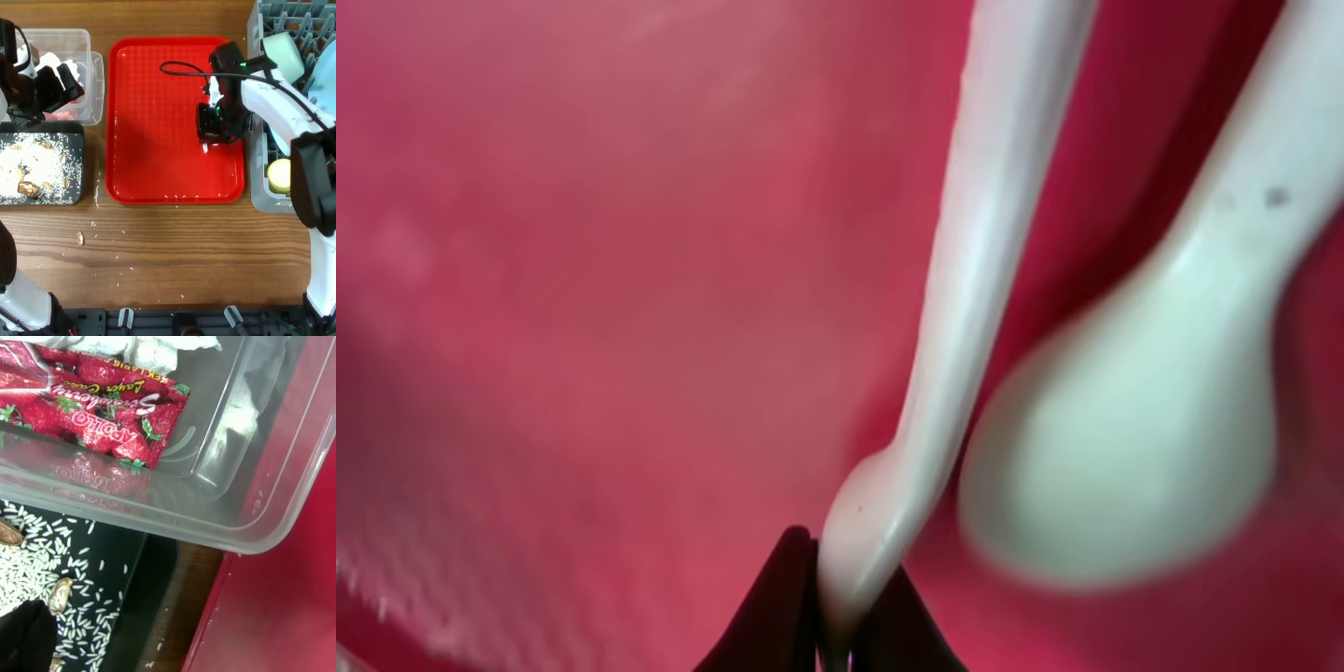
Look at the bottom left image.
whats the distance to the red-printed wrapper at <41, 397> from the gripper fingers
14.3cm, roughly.
